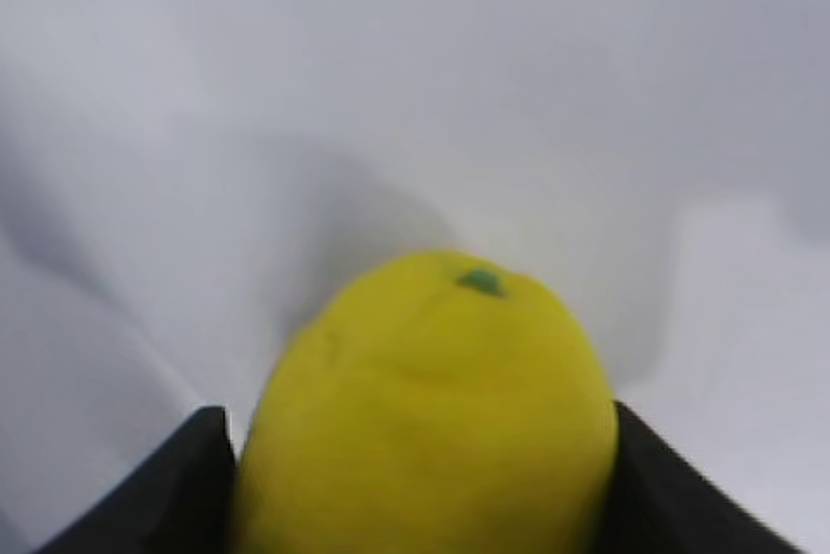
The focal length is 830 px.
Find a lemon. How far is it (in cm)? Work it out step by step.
Pixel: (428, 457)
Endpoints: (242, 457), (587, 546)
Apparent size = √((587 − 242)² + (546 − 457)²) = 356 px
Physical size ≈ 4.3 cm
Distance from the camera = focal length × physical size ÷ apparent size = 830 × 4.3 ÷ 356 = 10.0 cm
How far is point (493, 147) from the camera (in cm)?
12.2
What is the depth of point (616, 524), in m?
0.103
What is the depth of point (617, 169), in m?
0.120
